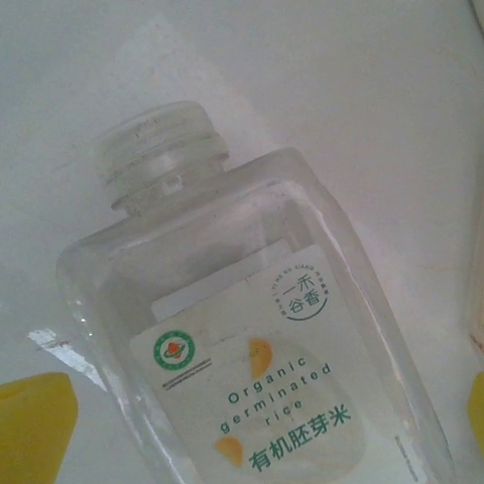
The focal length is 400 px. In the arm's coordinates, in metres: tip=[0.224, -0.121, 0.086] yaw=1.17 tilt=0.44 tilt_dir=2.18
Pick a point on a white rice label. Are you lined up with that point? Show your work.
White rice label: at (242, 343)
Where the gripper would land: (251, 358)
Gap right in the picture ≈ -0.002 m
Gap up in the picture ≈ 0.004 m
Picture right, in the arm's axes = (cos(yaw), sin(yaw)) = (cos(1.17), sin(1.17)) = (0.390, 0.921)
Picture up, in the arm's axes = (-sin(yaw), cos(yaw)) = (-0.921, 0.390)
Move = gap right × picture right + gap up × picture up = -0.002 × (0.390, 0.921) + 0.004 × (-0.921, 0.390) = (-0.004, 0.000) m
New position = tip + move = (0.224, -0.121) + (-0.004, 0.000) = (0.220, -0.121) m
Distance to move = √((-0.004)² + 0.000²) = 0.004 m
Lined up (within 0.02 m)? 0.004 < 0.02, so yes
